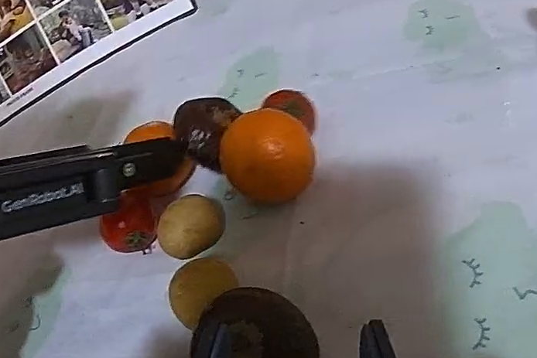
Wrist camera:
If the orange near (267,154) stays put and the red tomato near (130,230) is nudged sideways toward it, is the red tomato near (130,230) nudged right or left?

right

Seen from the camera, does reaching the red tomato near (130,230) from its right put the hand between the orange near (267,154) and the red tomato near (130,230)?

yes

